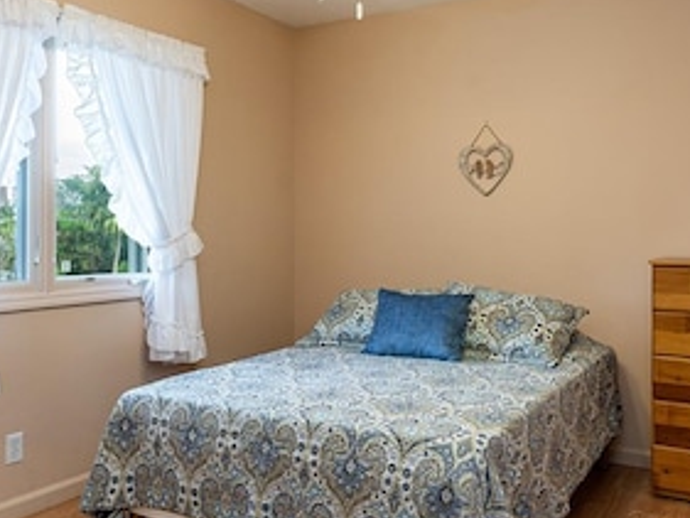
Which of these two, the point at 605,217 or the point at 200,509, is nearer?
the point at 200,509

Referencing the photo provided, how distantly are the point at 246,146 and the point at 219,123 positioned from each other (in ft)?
0.86

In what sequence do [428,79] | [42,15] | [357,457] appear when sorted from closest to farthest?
[357,457]
[42,15]
[428,79]

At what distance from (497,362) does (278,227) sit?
71.7 inches

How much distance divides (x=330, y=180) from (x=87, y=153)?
1.61 m

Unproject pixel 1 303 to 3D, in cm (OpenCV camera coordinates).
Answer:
(-140, 17, 292)

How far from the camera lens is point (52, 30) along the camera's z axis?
9.80 feet

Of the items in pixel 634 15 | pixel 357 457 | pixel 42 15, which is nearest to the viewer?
pixel 357 457

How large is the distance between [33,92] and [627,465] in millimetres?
3331

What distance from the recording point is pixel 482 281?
396cm

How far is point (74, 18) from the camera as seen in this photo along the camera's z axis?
10.0ft

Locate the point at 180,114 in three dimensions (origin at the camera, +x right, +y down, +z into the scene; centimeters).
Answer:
(-84, -75, 357)

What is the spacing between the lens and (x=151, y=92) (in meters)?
3.40

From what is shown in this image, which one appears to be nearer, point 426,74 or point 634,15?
point 634,15

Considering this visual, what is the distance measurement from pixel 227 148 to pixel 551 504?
2.59 metres

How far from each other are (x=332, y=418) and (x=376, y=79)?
8.50 feet

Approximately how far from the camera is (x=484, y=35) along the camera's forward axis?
388cm

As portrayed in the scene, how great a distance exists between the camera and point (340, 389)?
8.59ft

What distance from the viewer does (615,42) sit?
3517 mm

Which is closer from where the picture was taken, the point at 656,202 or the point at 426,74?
the point at 656,202

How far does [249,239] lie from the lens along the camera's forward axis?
4218mm

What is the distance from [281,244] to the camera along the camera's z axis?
4.49 m

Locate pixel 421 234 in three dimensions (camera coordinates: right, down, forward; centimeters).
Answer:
(46, -15, 415)
